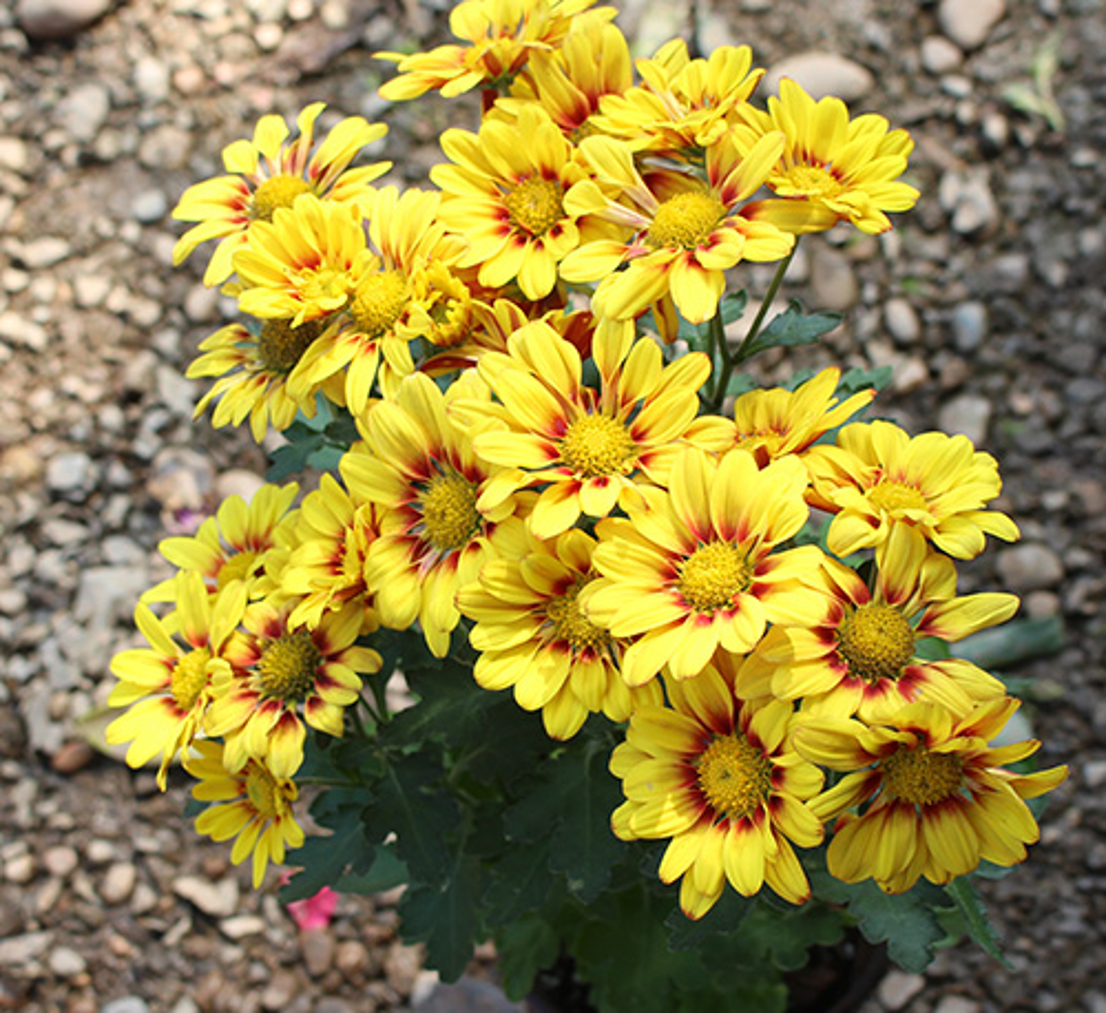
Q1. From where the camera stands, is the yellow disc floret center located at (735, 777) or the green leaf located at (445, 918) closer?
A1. The yellow disc floret center sits closer.

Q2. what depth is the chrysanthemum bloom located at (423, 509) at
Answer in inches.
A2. The chrysanthemum bloom located at (423, 509) sits about 15.6 in away.

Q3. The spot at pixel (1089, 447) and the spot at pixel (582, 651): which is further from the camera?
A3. The spot at pixel (1089, 447) sits farther back.

